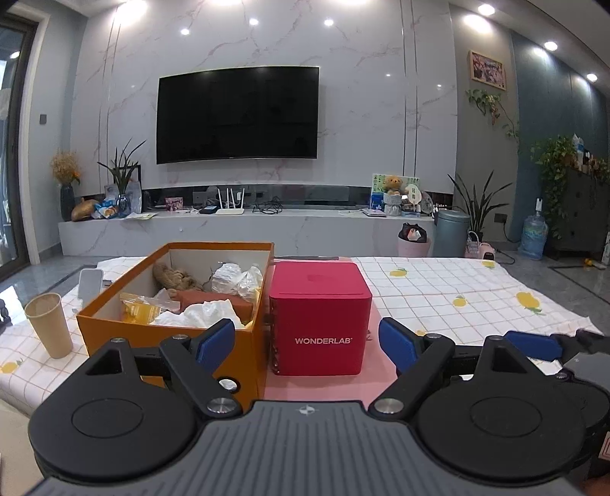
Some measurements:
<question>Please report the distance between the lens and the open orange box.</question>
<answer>Roughly 0.23 meters.</answer>
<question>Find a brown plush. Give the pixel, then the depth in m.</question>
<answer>(175, 277), 0.44 meters</answer>
